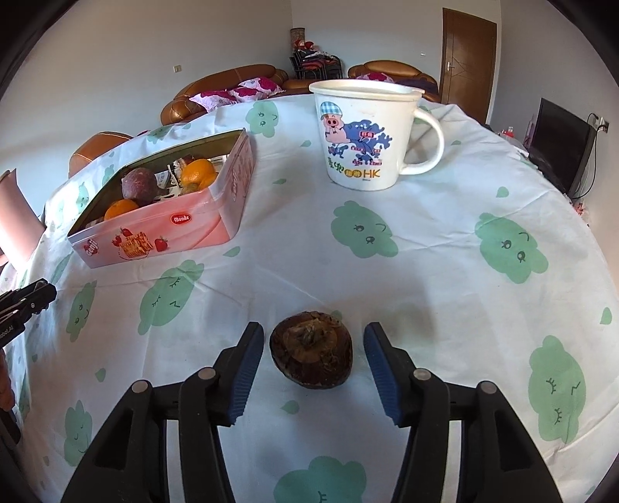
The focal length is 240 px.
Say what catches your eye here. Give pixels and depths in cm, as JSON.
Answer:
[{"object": "pink tin", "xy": [174, 232], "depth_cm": 16.3}, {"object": "tablecloth", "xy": [426, 271], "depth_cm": 14.6}, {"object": "white mug", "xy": [364, 132], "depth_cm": 16.3}]

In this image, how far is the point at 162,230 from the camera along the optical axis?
16.0 cm

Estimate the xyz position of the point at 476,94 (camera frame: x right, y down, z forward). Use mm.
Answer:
(2685, -2802, 2394)

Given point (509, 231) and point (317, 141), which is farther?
point (317, 141)

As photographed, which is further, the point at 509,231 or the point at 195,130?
the point at 195,130

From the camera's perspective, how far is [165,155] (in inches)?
9.68

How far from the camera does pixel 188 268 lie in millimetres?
163

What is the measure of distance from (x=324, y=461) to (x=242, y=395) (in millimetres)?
52

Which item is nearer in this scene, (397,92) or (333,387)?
(333,387)

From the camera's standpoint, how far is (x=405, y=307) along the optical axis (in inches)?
5.21

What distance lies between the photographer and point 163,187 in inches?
10.10

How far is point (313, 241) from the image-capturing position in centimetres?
17.3

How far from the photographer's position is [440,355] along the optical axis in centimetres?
11.0

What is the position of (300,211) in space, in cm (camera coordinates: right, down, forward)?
(-1.0, -4.7, 19.7)

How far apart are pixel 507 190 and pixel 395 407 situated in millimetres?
194

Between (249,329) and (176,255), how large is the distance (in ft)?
0.383

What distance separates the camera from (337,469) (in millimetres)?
78

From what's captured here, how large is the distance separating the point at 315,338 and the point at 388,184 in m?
0.170
